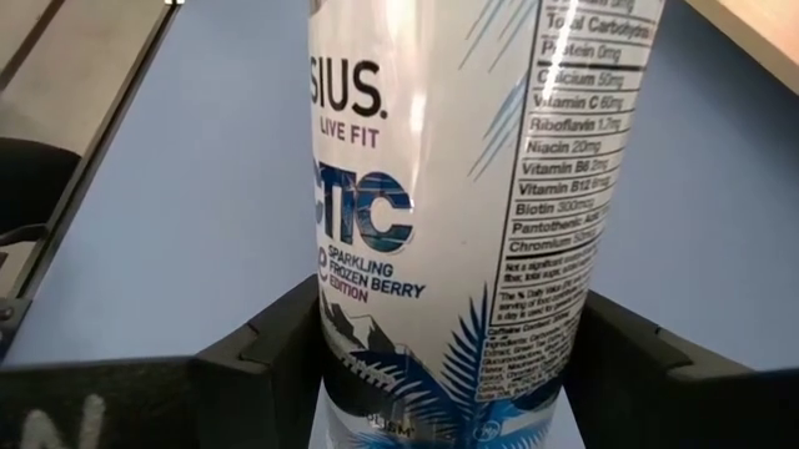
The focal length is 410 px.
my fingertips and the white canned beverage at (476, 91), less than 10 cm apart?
Yes.
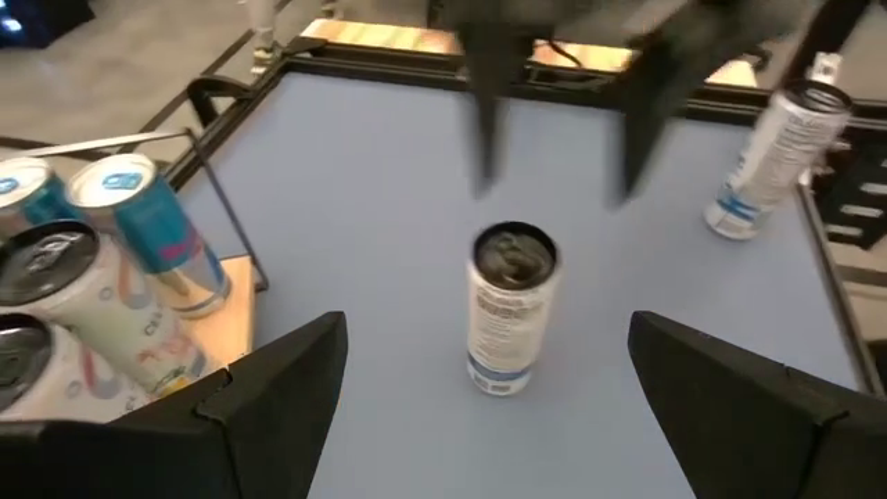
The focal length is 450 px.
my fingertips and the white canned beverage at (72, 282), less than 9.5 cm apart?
No.
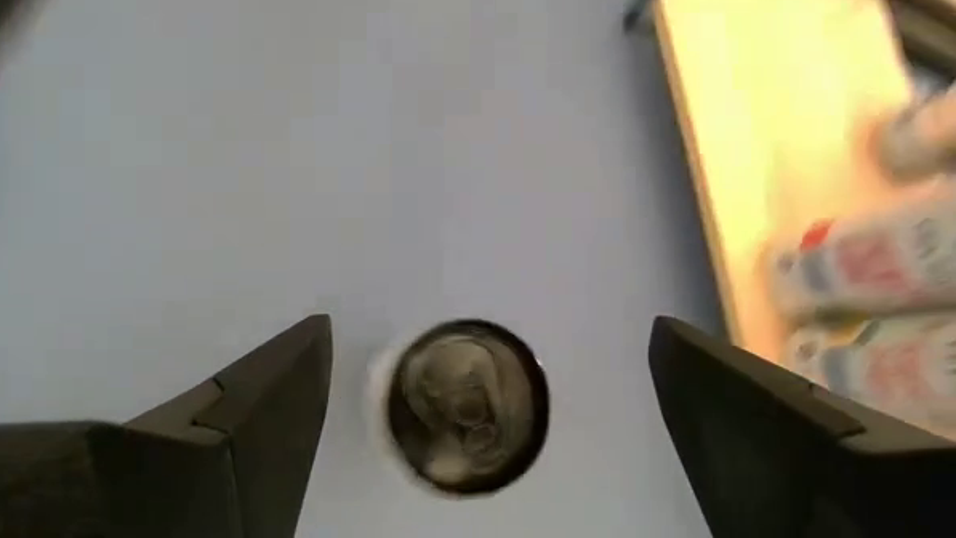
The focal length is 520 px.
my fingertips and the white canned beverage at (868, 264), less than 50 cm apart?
Yes.
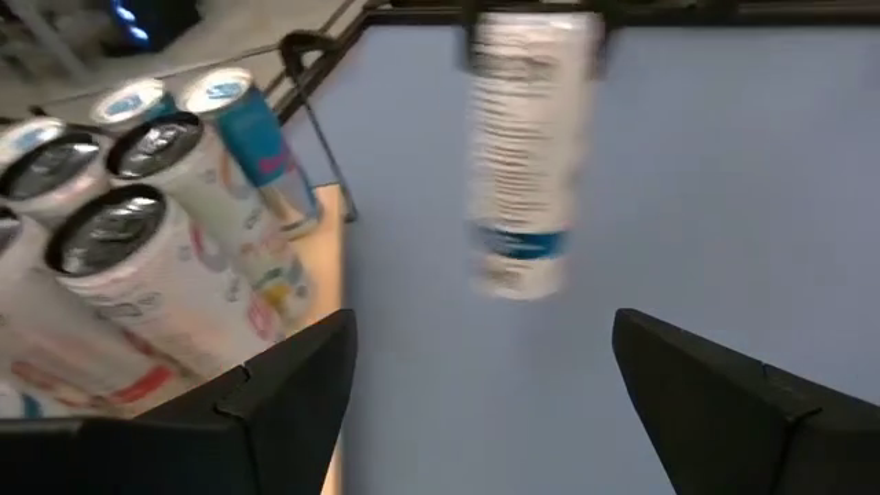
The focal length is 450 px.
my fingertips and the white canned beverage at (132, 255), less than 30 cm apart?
Yes.
